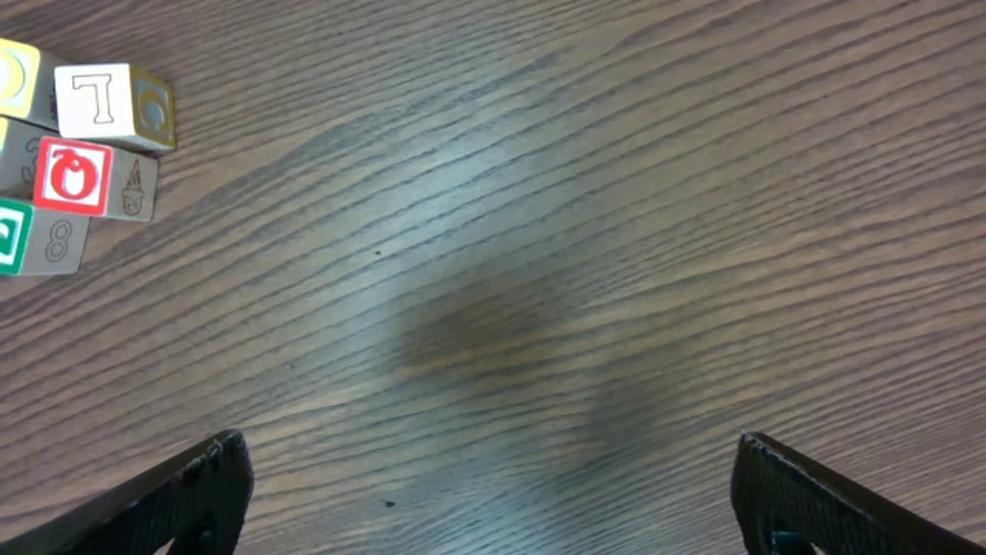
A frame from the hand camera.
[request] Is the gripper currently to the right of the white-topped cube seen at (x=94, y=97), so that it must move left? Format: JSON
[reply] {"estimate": true}
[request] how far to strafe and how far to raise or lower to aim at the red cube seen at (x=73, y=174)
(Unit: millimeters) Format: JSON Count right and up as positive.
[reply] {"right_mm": -173, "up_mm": 24}
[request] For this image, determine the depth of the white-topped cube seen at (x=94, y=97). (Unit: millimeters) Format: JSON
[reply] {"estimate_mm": 204}
